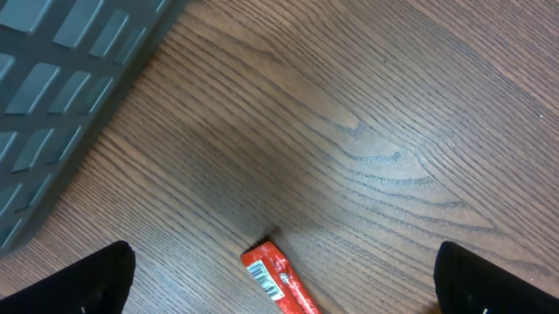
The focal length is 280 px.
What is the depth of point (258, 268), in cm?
21.8
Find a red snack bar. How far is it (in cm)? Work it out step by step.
Pixel: (279, 281)
Edges: (269, 294), (294, 273)
Size in pixels = √((294 - 269)² + (294 - 273)²) = 33 px
Physical size ≈ 2.6 cm
Depth = focal length × physical size / size in pixels = 280 × 2.6 / 33 = 22.1 cm
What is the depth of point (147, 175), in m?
0.226
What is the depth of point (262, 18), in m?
0.213
